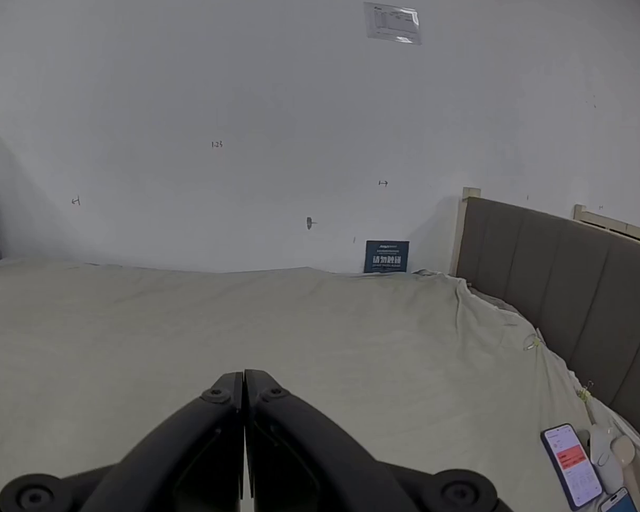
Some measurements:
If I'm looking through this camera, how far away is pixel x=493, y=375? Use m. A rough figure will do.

0.53 meters

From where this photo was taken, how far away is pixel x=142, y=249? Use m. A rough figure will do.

1.04 meters

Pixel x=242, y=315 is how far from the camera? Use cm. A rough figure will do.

73 centimeters

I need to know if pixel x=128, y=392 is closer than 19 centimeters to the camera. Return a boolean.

False

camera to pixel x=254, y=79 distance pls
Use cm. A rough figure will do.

93 centimeters

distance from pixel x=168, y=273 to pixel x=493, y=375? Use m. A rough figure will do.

1.01 meters

